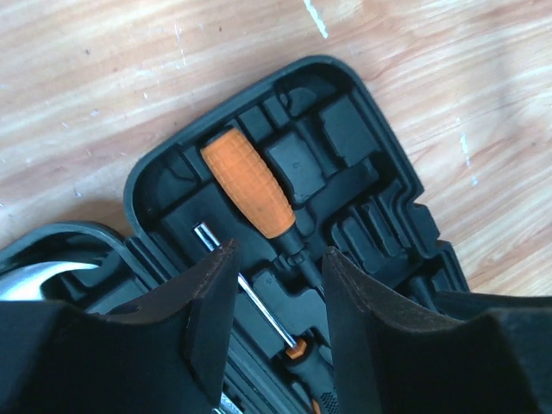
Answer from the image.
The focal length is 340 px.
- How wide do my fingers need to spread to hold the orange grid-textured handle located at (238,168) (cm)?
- 2.5 centimeters
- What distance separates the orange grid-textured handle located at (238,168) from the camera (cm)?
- 17.6 centimeters
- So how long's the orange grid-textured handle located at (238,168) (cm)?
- 6.2 centimeters
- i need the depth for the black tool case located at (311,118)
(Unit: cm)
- 19.7 centimeters
